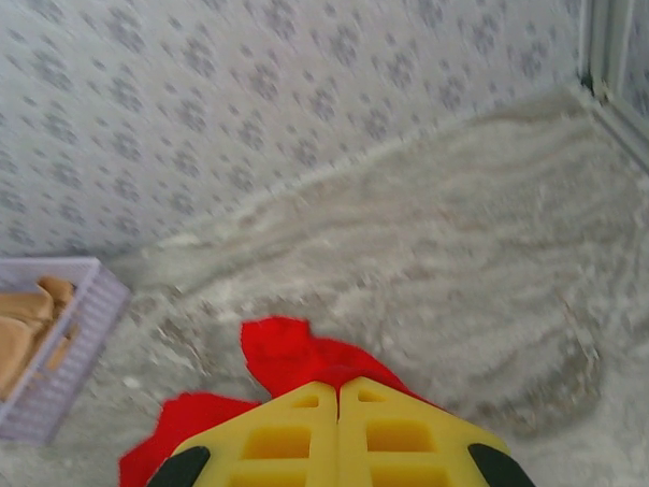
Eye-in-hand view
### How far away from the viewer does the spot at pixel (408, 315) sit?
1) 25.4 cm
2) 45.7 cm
2

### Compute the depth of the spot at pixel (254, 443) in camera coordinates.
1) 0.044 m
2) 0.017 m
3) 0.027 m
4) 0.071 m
4

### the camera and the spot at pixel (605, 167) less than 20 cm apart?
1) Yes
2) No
2

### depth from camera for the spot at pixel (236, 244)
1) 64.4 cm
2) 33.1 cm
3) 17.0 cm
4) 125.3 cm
1

